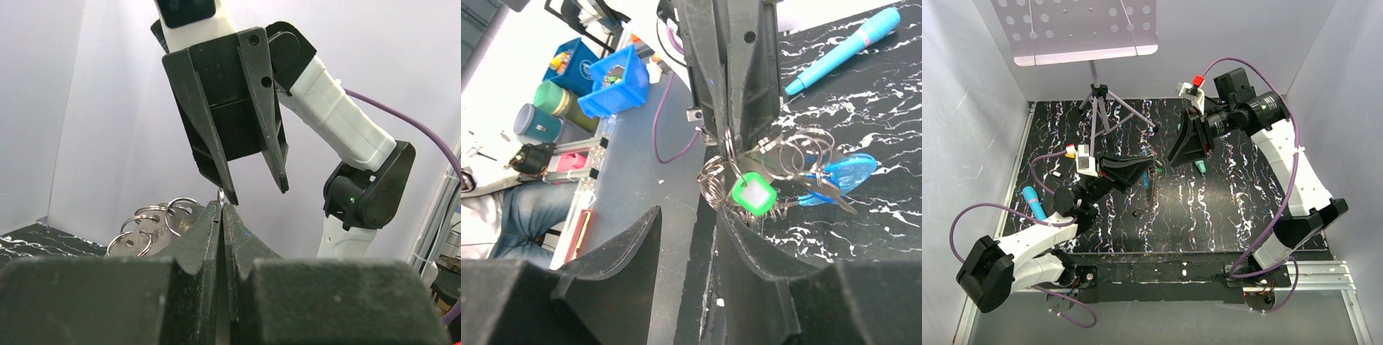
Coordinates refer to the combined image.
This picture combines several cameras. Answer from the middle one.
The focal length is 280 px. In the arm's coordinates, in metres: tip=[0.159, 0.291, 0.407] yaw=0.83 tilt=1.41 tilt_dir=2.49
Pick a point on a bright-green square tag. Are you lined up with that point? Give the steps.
Bright-green square tag: pixel (752, 195)
Where the gripper would land if lowered straight down: (816, 294)
Offset right in the picture ≈ 0.029 m (as if seen from straight overhead; perspective puts the point's pixel left of the landing spot)
Offset up in the picture ≈ 0.011 m
Picture right, in the arm's axes = (cos(yaw), sin(yaw)) = (cos(0.83), sin(0.83)) = (0.675, 0.738)
Picture up, in the arm's axes = (-sin(yaw), cos(yaw)) = (-0.738, 0.675)
Move = offset right × picture right + offset up × picture up = 0.029 × (0.675, 0.738) + 0.011 × (-0.738, 0.675) = (0.011, 0.029) m
Goal = tip + move = (0.159, 0.291) + (0.011, 0.029) = (0.170, 0.320) m
Distance to move = √(0.011² + 0.029²) = 0.031 m
Lined up (within 0.02 m)? 0.031 ≥ 0.02, so no
